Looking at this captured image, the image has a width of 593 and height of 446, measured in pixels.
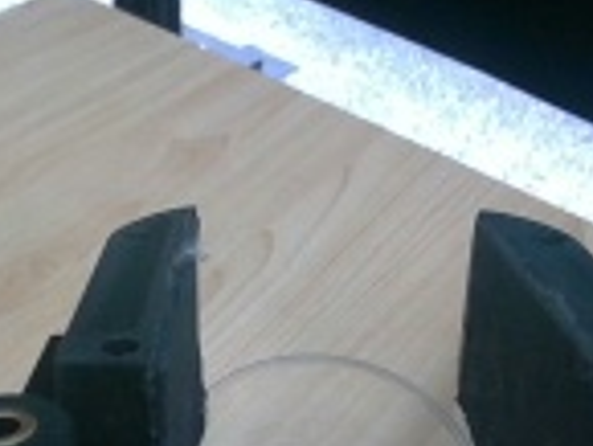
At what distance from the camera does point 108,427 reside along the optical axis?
74mm

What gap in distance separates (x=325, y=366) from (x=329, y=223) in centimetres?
18.1

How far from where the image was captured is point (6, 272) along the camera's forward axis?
1.190 ft

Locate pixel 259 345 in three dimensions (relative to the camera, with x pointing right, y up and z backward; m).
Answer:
(-0.015, -0.048, -0.343)

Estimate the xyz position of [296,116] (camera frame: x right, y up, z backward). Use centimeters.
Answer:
(-0.1, 5.5, -46.5)

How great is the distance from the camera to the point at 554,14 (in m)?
1.226

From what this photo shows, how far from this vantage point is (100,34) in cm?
51.5

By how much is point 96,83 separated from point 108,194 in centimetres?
9.7

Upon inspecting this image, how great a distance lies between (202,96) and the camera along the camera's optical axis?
1.555 ft

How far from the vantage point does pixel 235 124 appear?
1.490ft

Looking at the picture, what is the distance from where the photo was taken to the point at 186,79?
0.484 meters

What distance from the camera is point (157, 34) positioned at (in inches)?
20.40

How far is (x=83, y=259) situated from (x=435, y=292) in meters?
0.149

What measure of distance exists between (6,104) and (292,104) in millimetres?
150

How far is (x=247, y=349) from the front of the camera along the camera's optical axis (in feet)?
1.120

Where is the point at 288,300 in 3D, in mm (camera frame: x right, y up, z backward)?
(-4, -32, -363)
